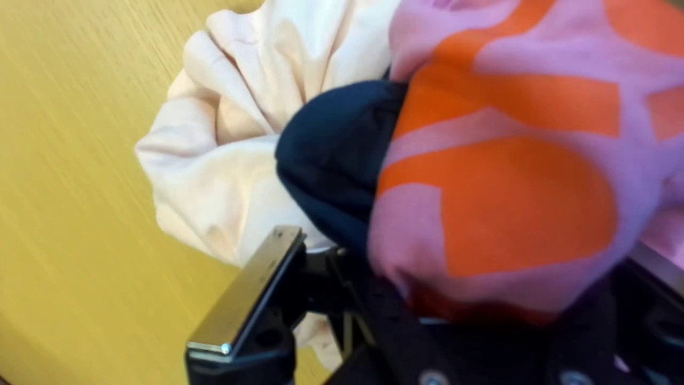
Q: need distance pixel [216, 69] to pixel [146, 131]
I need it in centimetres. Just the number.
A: 10
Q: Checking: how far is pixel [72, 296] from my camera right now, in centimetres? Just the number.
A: 37
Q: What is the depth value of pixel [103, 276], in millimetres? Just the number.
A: 354
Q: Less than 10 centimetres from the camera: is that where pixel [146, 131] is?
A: Nope.
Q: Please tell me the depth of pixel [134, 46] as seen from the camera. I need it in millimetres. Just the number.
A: 273
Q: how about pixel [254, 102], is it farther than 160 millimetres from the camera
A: Yep.
